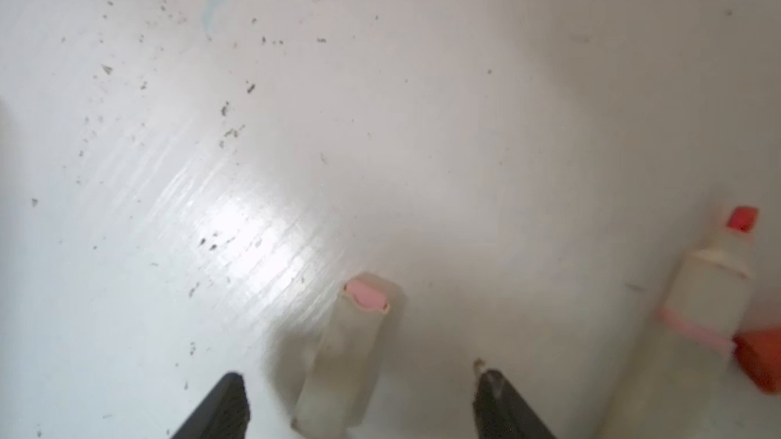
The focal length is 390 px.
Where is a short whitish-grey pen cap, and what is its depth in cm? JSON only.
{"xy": [343, 358], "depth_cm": 9.8}
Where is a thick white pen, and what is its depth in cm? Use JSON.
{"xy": [683, 335], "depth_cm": 8.8}
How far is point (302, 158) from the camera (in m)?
0.10
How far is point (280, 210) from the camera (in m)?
0.11
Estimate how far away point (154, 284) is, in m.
0.11
